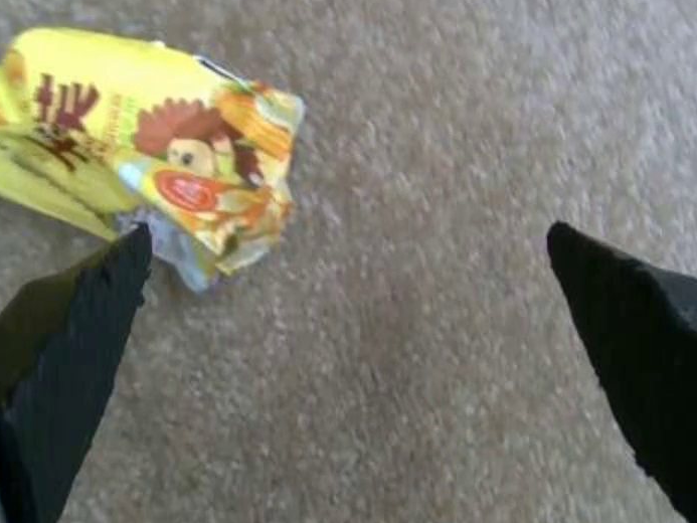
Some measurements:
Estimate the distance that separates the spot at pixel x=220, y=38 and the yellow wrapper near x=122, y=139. Roughly 6.3cm
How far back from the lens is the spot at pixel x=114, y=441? Roughly 14.0cm
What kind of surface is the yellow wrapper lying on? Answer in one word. carpet
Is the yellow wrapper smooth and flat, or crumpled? crumpled
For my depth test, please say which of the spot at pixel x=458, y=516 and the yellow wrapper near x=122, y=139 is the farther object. The spot at pixel x=458, y=516
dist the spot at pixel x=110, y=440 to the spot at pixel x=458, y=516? Roughly 11.1cm
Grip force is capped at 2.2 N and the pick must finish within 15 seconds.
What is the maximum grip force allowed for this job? 2.2 N
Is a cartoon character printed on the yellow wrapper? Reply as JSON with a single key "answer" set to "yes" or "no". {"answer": "yes"}
